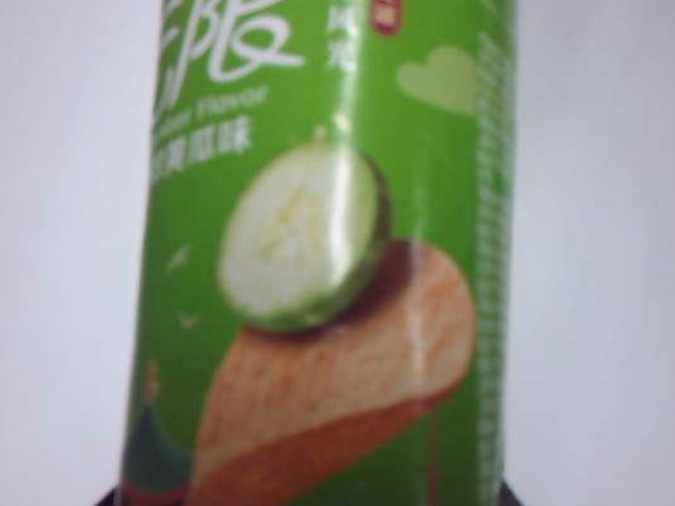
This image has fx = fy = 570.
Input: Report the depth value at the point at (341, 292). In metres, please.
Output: 0.072 metres or so.
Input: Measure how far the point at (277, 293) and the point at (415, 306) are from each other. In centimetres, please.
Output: I'd say 1.7 centimetres.
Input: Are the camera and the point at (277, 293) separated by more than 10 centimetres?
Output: No
